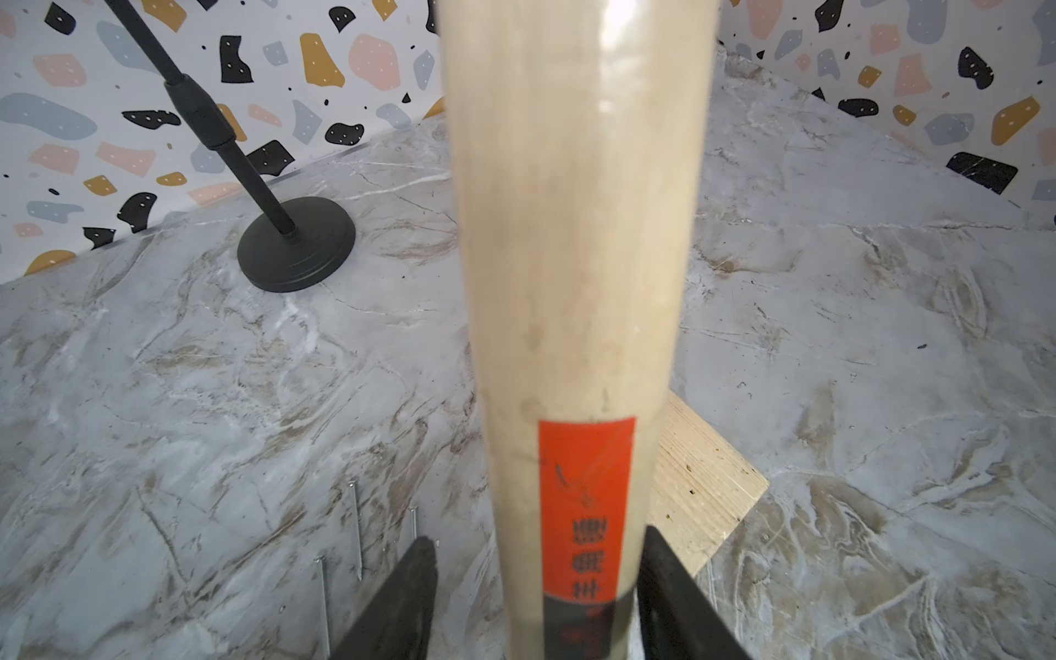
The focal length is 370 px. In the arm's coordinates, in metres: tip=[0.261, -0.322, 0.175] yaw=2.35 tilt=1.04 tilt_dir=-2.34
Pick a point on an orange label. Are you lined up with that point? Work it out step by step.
Orange label: pixel (587, 504)
Going straight down, the gripper lands at: (521, 553)
Gap right in the image ≈ 0.012 m
Gap up in the image ≈ 0.004 m
Image right, in the arm's axes = (cos(yaw), sin(yaw)) = (cos(2.35), sin(2.35)) = (-0.703, 0.711)
Image up, in the arm's axes = (-sin(yaw), cos(yaw)) = (-0.711, -0.703)
Move = gap right * image right + gap up * image up = 0.012 * (-0.703, 0.711) + 0.004 * (-0.711, -0.703) = (-0.011, 0.006) m
Goal = tip + move = (0.261, -0.322) + (-0.011, 0.006) = (0.250, -0.316) m
Distance to move = sqrt((-0.011)^2 + 0.006^2) = 0.013 m
Lined up (within 0.02 m)? 0.013 < 0.02, so yes
